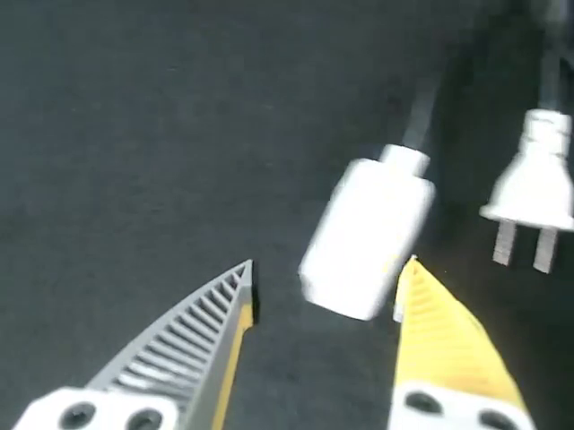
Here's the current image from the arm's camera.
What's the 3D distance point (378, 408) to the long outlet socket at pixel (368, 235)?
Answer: roughly 3.0 inches
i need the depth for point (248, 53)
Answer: roughly 6.6 inches
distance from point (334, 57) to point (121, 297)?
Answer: roughly 5.4 inches
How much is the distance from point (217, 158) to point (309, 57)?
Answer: roughly 2.2 inches
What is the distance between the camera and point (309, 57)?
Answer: roughly 6.3 inches
